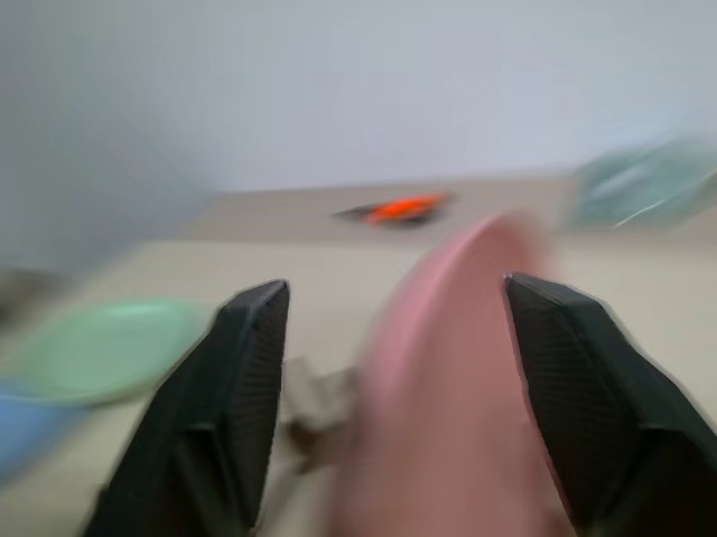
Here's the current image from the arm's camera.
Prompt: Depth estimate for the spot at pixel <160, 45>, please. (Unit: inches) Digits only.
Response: 30.7

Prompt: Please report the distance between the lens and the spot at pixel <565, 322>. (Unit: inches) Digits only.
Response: 2.9

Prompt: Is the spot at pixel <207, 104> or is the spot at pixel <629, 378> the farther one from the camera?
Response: spot at pixel <207, 104>

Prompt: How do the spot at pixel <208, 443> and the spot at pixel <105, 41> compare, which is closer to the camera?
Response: spot at pixel <208, 443>

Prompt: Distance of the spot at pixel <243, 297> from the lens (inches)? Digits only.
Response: 3.4

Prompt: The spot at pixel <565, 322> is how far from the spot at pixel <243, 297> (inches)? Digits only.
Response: 2.3

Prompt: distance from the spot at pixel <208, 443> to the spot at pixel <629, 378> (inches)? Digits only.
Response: 2.4

